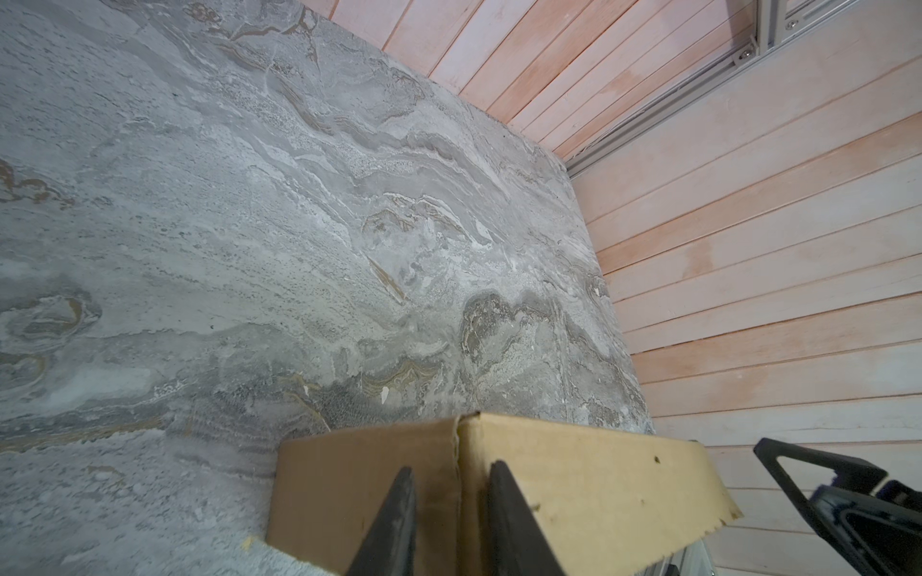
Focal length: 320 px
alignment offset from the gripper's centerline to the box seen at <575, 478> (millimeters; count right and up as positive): [49, -28]
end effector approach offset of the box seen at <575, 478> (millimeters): 21
